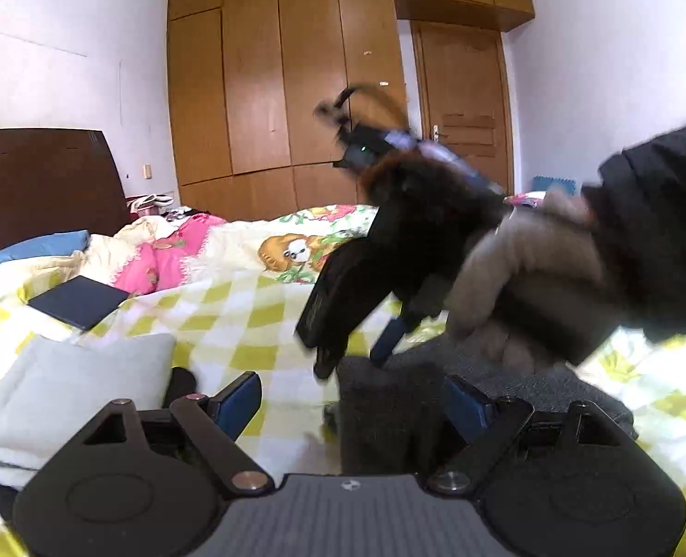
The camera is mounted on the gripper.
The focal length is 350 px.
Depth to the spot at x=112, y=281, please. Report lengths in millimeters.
706
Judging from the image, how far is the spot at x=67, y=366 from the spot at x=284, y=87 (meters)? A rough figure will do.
2.22
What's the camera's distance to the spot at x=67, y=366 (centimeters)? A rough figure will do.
27
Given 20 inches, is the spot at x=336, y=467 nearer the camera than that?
Yes
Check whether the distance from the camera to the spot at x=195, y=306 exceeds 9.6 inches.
Yes
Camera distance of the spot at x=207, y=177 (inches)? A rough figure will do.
85
